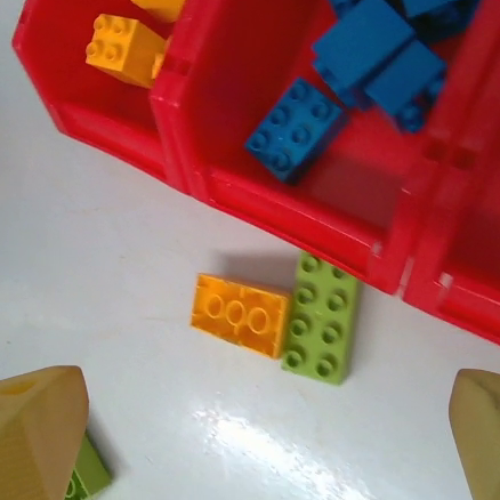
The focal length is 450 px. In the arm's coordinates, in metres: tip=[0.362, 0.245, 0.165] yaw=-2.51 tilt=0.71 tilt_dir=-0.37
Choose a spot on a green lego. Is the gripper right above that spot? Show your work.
Green lego: pixel (327, 292)
Going straight down, the gripper lands at: (388, 327)
Error right in the picture ≈ -0.027 m
Error up in the picture ≈ 0.017 m
Picture right, in the arm's axes = (cos(yaw), sin(yaw)) = (cos(-2.51), sin(-2.51)) = (-0.807, -0.590)
Picture up, in the arm's axes = (-sin(yaw), cos(yaw)) = (0.590, -0.807)
Move = error right · picture right + error up · picture up = -0.027 · (-0.807, -0.590) + 0.017 · (0.590, -0.807) = (0.032, 0.002) m
Goal = tip + move = (0.362, 0.245) + (0.032, 0.002) = (0.394, 0.247) m
Length of the move = √(0.032² + 0.002²) = 0.032 m
Lined up (within 0.02 m)? 0.032 ≥ 0.02, so no
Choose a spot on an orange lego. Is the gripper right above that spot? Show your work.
Orange lego: pixel (246, 315)
Going straight down, the gripper lands at: (388, 327)
Error right in the picture ≈ -0.069 m
Error up in the picture ≈ 0.005 m
Picture right, in the arm's axes = (cos(yaw), sin(yaw)) = (cos(-2.51), sin(-2.51)) = (-0.807, -0.590)
Picture up, in the arm's axes = (-sin(yaw), cos(yaw)) = (0.590, -0.807)
Move = error right · picture right + error up · picture up = -0.069 · (-0.807, -0.590) + 0.005 · (0.590, -0.807) = (0.059, 0.037) m
Goal = tip + move = (0.362, 0.245) + (0.059, 0.037) = (0.421, 0.282) m
Length of the move = √(0.059² + 0.037²) = 0.070 m
Lined up (within 0.02 m)? 0.070 ≥ 0.02, so no
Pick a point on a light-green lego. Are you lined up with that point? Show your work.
Light-green lego: pixel (90, 477)
Going straight down, the gripper lands at: (388, 327)
Error right in the picture ≈ -0.184 m
Error up in the picture ≈ -0.102 m
Picture right, in the arm's axes = (cos(yaw), sin(yaw)) = (cos(-2.51), sin(-2.51)) = (-0.807, -0.590)
Picture up, in the arm's axes = (-sin(yaw), cos(yaw)) = (0.590, -0.807)
Move = error right · picture right + error up · picture up = -0.184 · (-0.807, -0.590) + (-0.102) · (0.590, -0.807) = (0.088, 0.191) m
Goal = tip + move = (0.362, 0.245) + (0.088, 0.191) = (0.450, 0.436) m
Length of the move = √(0.088² + 0.191²) = 0.210 m
Lined up (within 0.02 m)? 0.210 ≥ 0.02, so no
